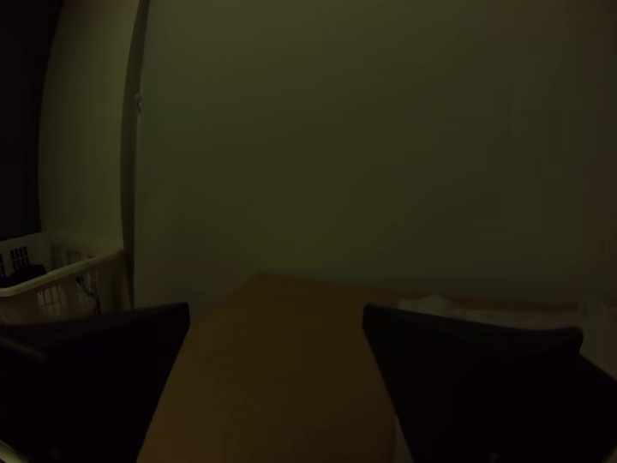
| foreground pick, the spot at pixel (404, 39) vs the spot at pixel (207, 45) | The spot at pixel (404, 39). |
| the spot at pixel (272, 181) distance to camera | 58.7 centimetres. |
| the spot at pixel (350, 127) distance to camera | 54.0 centimetres. |
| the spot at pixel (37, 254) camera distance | 76.3 centimetres. |
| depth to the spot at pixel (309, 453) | 18.6 centimetres. |
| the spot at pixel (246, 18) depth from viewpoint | 53.1 centimetres. |
